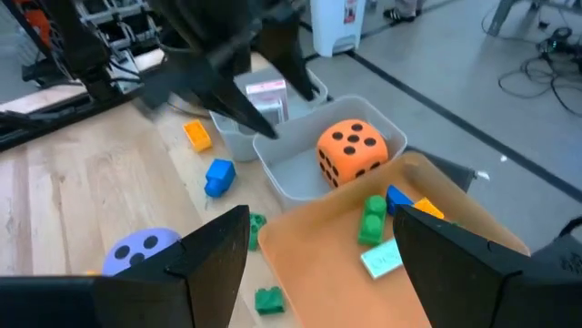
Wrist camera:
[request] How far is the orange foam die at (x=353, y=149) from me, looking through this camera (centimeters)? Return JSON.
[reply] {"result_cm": 40.8}
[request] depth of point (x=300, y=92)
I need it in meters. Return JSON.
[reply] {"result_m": 0.279}
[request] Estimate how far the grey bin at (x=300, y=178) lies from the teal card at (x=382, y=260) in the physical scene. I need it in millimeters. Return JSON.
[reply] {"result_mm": 180}
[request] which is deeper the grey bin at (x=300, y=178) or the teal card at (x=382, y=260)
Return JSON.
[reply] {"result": "grey bin"}
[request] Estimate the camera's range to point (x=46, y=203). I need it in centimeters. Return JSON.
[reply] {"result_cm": 48.5}
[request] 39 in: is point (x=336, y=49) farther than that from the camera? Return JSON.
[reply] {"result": true}
